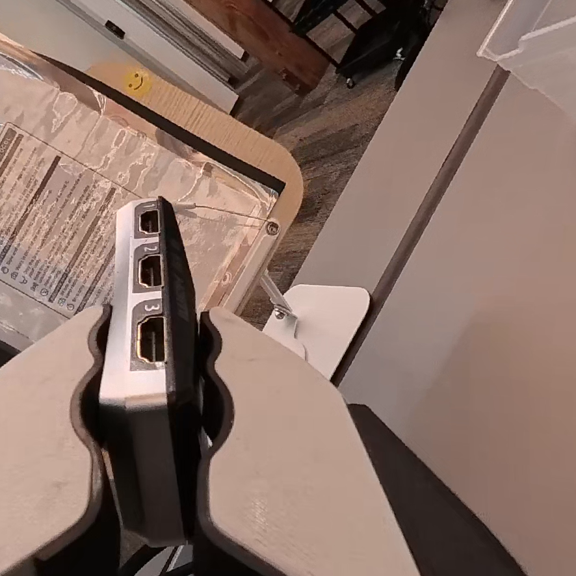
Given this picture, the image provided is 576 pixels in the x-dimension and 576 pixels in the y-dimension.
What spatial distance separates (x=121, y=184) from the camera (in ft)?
1.512

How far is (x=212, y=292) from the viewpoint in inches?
18.21

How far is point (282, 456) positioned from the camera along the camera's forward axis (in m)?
0.083

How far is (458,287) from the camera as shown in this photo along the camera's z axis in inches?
18.93

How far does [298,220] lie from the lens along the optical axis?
2.515 meters

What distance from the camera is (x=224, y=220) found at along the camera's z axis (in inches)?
18.73

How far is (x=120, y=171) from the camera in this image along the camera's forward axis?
46.2cm

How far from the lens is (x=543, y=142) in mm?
510
